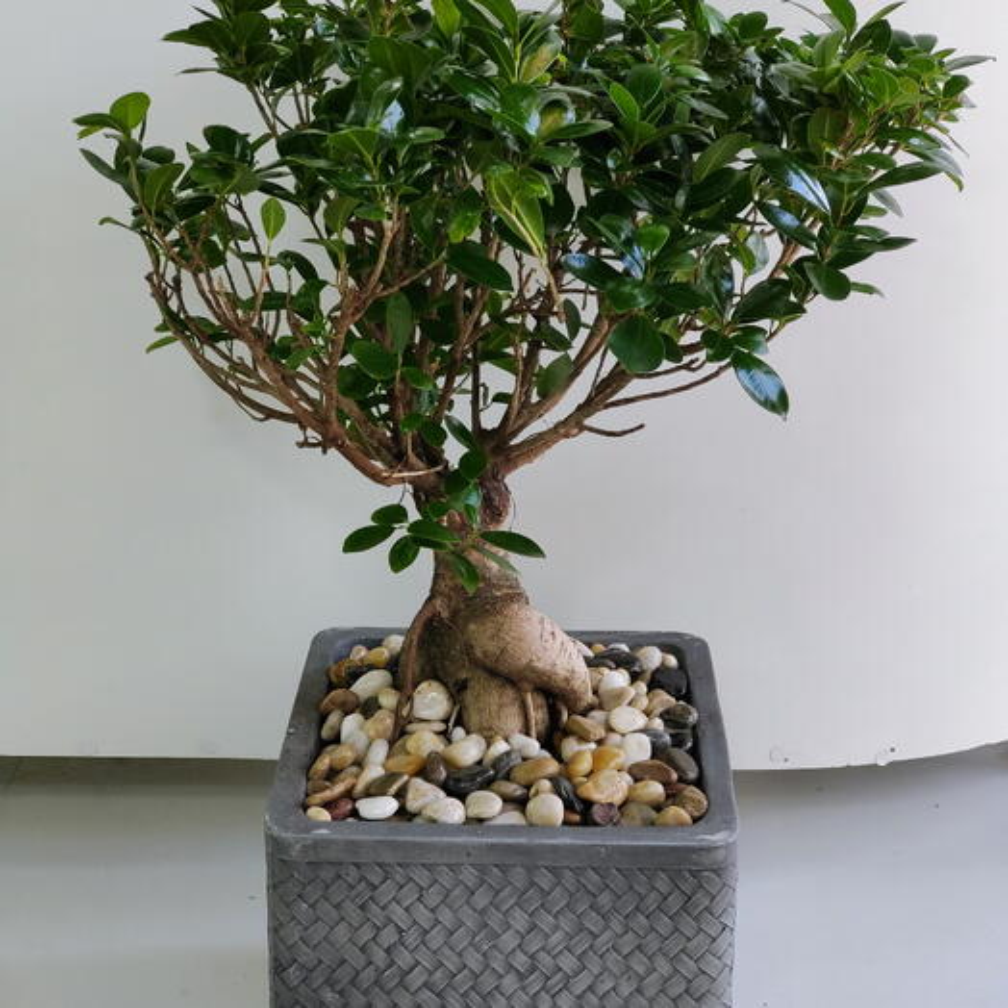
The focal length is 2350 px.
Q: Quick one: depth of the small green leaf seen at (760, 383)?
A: Approx. 1.613 m.
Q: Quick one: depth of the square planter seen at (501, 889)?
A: Approx. 1.707 m.
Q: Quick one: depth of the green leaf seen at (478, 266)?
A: Approx. 1.600 m.
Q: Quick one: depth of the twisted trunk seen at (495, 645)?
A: Approx. 1.859 m.
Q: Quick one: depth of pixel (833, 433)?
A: Approx. 2.256 m.
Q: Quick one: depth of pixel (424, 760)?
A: Approx. 1.839 m.
